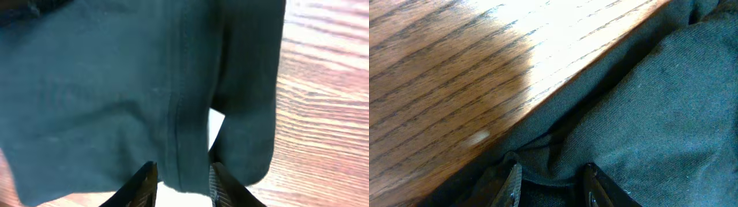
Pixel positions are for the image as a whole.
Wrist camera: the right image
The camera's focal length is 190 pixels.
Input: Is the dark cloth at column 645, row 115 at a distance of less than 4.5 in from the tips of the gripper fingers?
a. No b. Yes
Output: b
